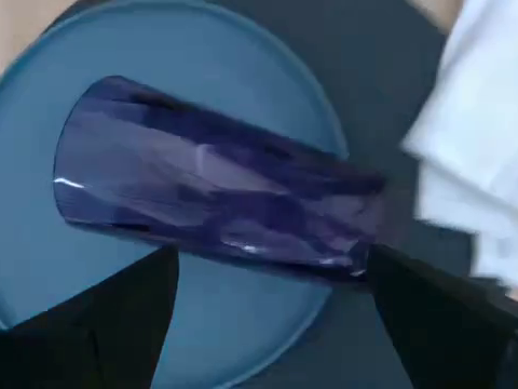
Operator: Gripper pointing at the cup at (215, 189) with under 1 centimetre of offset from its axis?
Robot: no
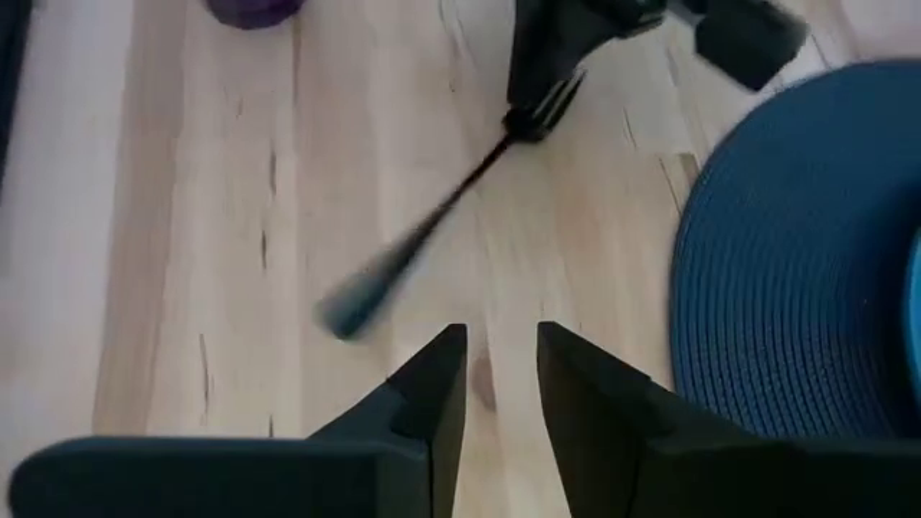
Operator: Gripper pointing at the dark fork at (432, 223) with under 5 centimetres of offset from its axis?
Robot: yes
